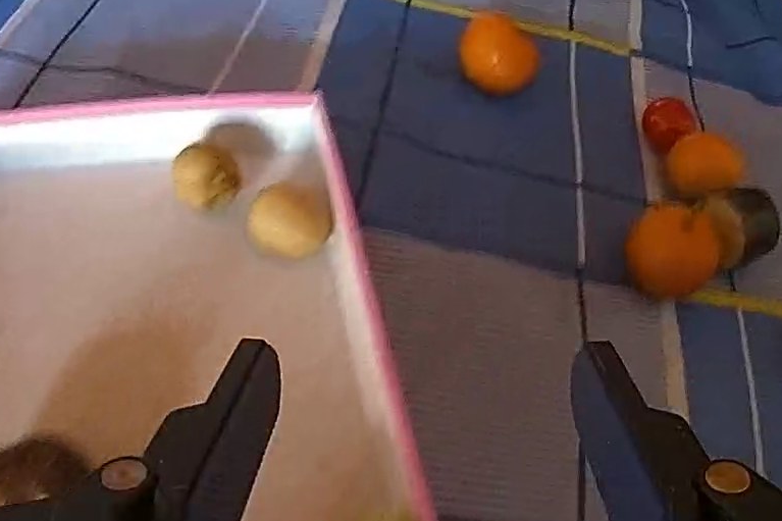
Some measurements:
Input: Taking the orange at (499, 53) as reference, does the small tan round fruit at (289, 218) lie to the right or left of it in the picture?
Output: left
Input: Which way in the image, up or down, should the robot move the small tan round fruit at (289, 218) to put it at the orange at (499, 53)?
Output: up
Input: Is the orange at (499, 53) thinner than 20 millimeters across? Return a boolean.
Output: False
